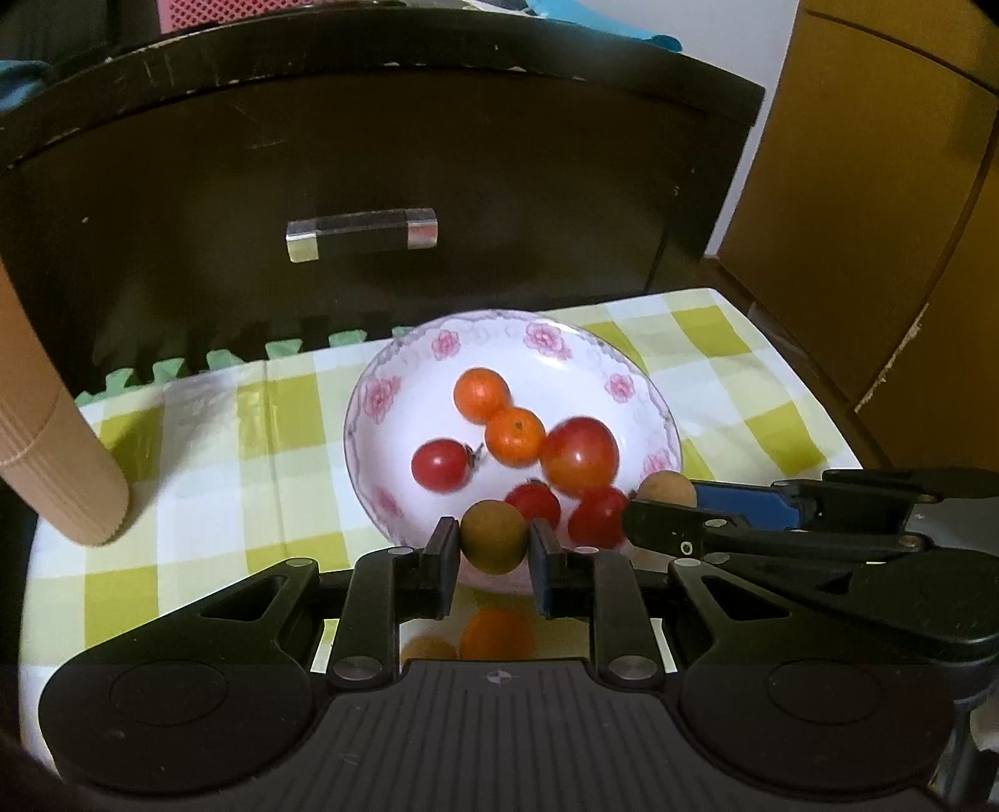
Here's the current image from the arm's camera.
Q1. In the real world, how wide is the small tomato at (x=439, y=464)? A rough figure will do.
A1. The width across the small tomato at (x=439, y=464) works out to 0.03 metres.

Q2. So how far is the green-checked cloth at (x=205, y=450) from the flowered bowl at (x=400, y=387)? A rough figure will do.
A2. Taking depth into account, the green-checked cloth at (x=205, y=450) and the flowered bowl at (x=400, y=387) are 0.13 metres apart.

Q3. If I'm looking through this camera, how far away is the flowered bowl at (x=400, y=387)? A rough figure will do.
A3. The flowered bowl at (x=400, y=387) is at a depth of 0.26 metres.

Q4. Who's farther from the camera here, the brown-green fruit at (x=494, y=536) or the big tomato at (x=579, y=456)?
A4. Between the brown-green fruit at (x=494, y=536) and the big tomato at (x=579, y=456), the one lying at greater depth is the big tomato.

